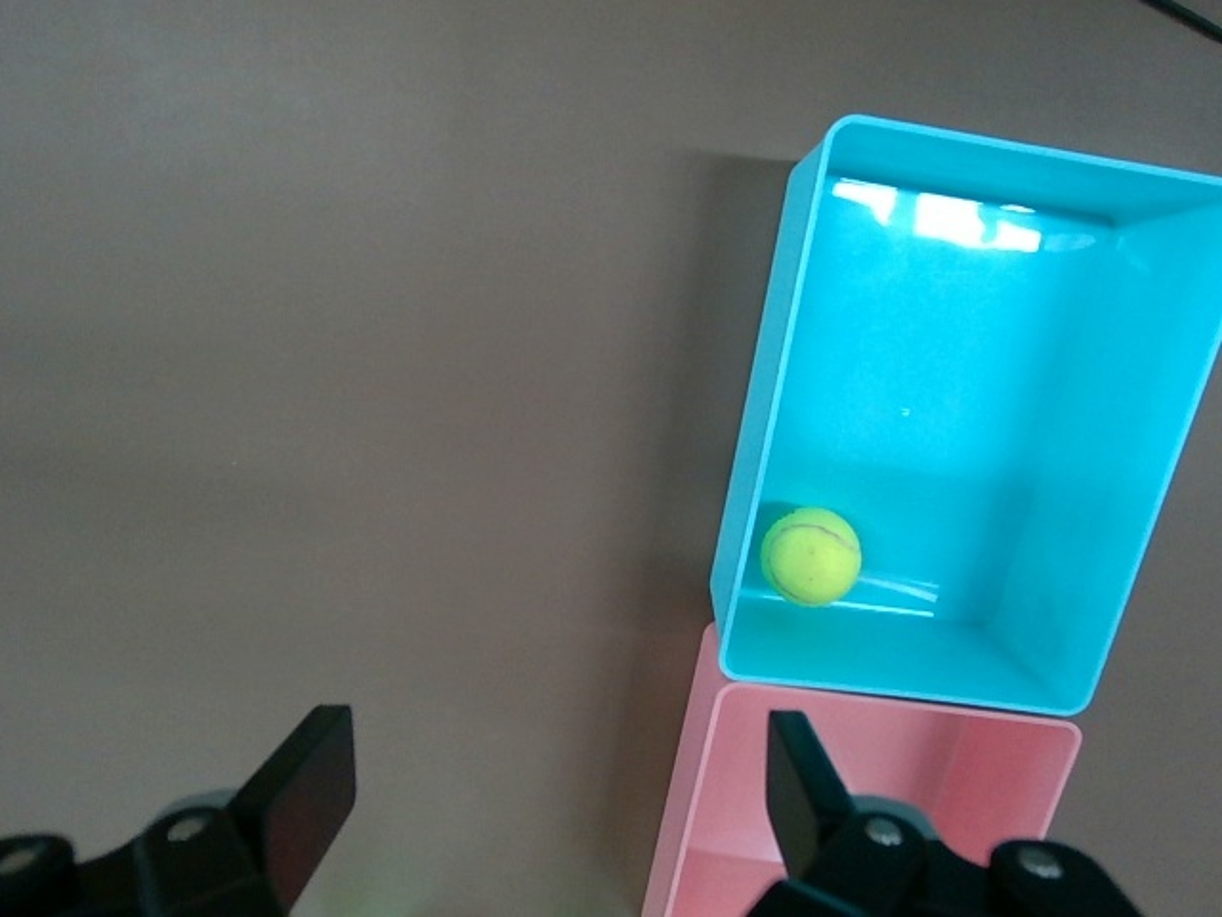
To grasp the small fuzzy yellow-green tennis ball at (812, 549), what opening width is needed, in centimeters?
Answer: 6.2 cm
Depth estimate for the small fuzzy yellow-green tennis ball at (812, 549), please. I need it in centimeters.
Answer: 47.1 cm
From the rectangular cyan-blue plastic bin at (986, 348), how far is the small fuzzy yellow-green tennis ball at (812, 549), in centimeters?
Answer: 18.5 cm
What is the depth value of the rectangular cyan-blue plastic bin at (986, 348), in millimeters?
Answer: 498 mm
